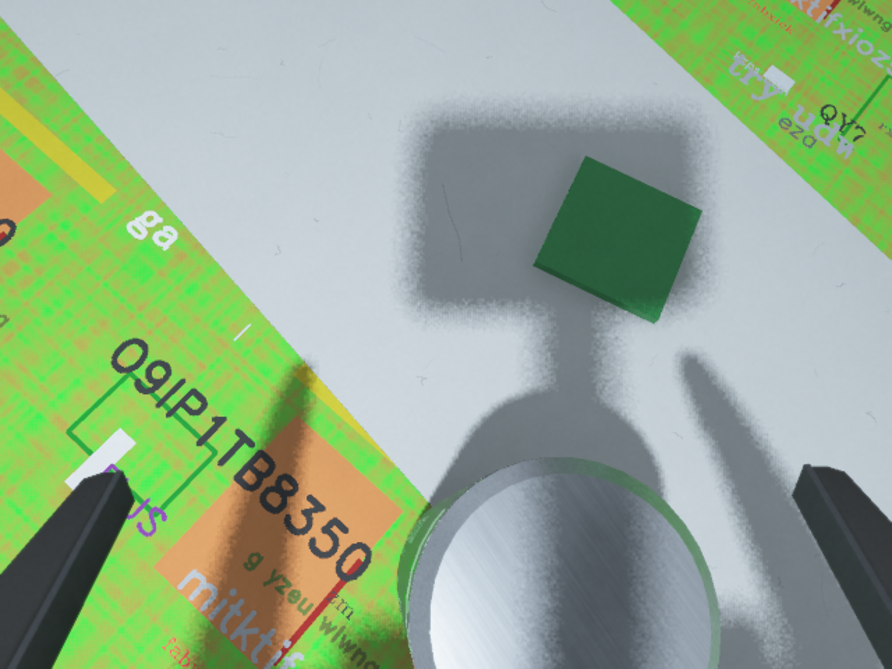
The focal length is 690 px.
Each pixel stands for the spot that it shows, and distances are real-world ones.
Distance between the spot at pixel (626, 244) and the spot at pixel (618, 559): 7.0 inches
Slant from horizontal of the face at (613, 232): 0°
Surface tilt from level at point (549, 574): 0°
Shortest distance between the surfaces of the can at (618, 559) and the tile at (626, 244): 3.5 inches
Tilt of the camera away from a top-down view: 17°
